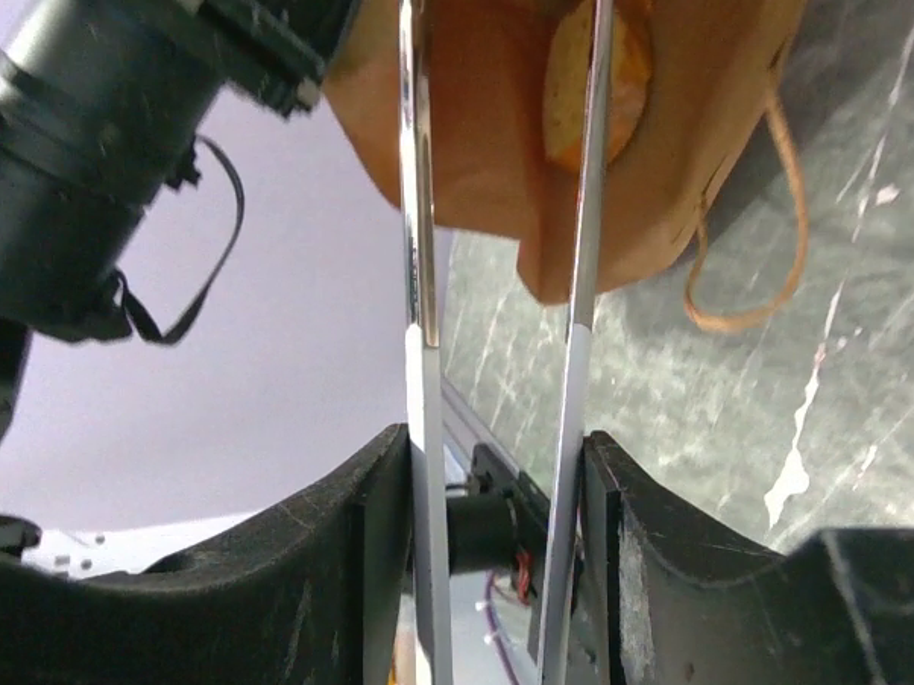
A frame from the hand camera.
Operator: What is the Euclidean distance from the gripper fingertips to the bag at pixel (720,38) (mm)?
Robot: About 249 millimetres.
